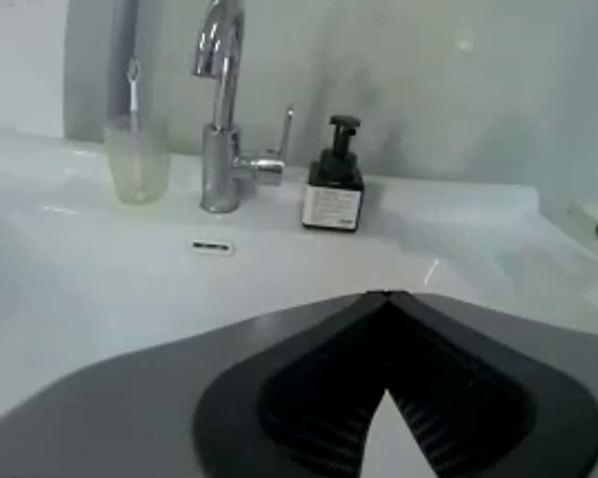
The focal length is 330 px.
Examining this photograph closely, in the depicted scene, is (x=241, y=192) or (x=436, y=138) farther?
(x=436, y=138)

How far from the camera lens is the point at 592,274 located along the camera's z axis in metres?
0.36

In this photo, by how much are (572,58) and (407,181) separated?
1.586 feet

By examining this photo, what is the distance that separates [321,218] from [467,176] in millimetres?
398

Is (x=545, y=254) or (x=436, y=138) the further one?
(x=436, y=138)

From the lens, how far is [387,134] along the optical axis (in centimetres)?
58.9

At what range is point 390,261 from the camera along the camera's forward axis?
0.43 meters

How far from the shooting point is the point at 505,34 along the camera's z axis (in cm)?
47.0

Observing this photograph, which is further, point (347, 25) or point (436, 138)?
point (436, 138)

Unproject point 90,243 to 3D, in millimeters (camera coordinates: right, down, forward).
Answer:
(-257, 18, 413)

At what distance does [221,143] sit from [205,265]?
14.7 centimetres

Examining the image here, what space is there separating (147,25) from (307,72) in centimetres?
30.2

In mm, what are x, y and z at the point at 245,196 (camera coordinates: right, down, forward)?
(-74, -56, 472)

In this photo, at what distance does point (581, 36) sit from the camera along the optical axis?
45.1 centimetres

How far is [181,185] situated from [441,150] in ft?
1.54

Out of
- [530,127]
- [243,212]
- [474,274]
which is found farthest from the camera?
[530,127]

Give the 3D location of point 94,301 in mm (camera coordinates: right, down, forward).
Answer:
(-262, 91, 439)

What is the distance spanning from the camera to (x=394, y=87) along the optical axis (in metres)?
0.54

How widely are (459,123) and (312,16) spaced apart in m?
0.35

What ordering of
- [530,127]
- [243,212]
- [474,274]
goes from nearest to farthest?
[474,274], [243,212], [530,127]

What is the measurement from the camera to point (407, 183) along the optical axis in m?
0.49

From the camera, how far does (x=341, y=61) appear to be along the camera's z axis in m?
0.52

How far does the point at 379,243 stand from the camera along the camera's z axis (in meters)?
0.42
